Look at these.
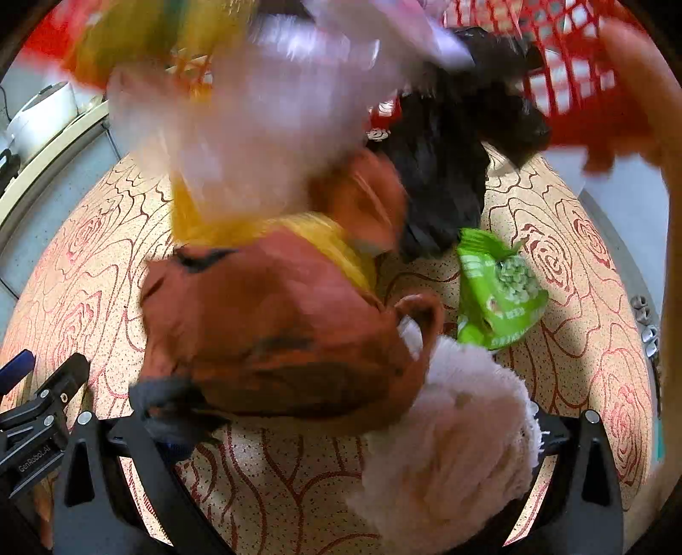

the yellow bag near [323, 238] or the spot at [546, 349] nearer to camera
the yellow bag near [323, 238]

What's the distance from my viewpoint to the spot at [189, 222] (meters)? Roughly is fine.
roughly 0.09 metres

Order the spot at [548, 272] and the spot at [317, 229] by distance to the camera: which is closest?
the spot at [317, 229]

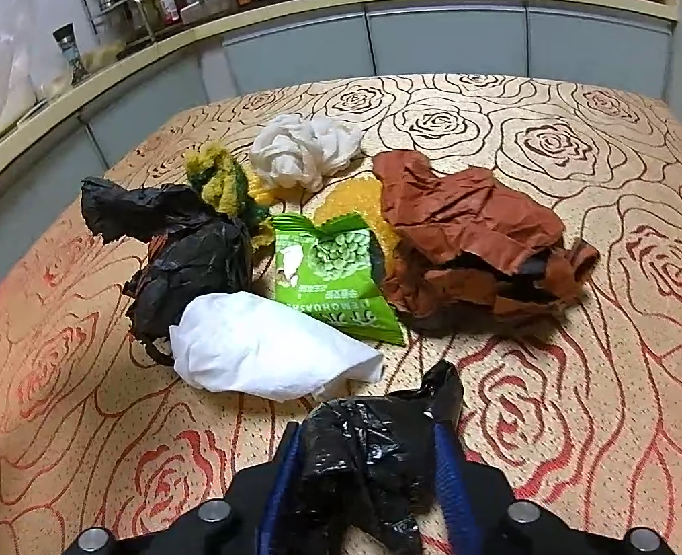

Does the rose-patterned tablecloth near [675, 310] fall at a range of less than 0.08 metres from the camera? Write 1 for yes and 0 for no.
0

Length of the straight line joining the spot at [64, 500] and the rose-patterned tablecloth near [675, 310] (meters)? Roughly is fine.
roughly 0.30 metres

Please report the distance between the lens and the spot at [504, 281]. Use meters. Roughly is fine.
roughly 0.13 metres

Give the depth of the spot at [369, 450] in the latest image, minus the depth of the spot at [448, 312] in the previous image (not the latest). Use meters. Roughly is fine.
-0.02 metres

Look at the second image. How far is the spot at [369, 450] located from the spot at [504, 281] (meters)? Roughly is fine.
roughly 0.07 metres

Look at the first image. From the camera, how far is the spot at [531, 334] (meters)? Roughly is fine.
roughly 0.12 metres

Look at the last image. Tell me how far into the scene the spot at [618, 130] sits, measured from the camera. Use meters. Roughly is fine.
roughly 0.29 metres

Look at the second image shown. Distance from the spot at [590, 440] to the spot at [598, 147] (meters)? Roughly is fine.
roughly 0.25 metres

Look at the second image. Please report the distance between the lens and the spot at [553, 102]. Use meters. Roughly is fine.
roughly 0.35 metres

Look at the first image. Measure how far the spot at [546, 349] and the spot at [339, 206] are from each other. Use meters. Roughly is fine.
roughly 0.14 metres

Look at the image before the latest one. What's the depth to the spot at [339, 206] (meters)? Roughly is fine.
roughly 0.09 metres

